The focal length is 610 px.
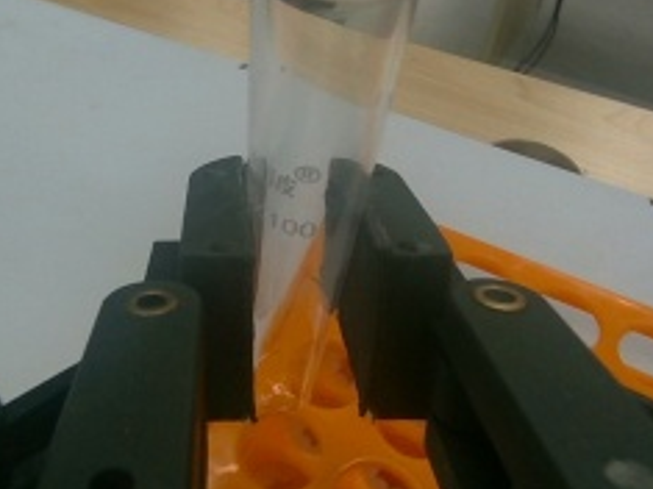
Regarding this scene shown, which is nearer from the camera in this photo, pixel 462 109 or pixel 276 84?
pixel 276 84

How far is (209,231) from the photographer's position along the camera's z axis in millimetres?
81

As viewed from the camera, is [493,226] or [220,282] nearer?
[220,282]

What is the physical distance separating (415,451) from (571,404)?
0.271 feet

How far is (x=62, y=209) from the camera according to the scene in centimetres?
23.9

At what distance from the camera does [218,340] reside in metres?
0.080

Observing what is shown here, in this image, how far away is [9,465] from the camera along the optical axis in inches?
2.29

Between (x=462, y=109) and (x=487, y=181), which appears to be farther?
(x=462, y=109)

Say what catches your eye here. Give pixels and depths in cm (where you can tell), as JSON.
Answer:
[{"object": "clear glass test tube", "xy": [332, 93]}, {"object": "orange tube rack", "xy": [632, 329], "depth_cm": 16.5}]

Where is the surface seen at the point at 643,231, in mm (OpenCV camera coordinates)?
(125, -6, 259)

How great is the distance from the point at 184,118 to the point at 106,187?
0.057 metres

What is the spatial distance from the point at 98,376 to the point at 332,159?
3.6 cm

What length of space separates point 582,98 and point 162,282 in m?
0.336

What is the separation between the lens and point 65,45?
31.9 centimetres

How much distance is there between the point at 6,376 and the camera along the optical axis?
18.8 cm

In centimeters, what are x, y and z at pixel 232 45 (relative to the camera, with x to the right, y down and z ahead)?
(-5.9, -12.3, 36.4)

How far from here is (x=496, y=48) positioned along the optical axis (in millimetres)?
1515

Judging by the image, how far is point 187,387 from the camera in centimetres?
5.8
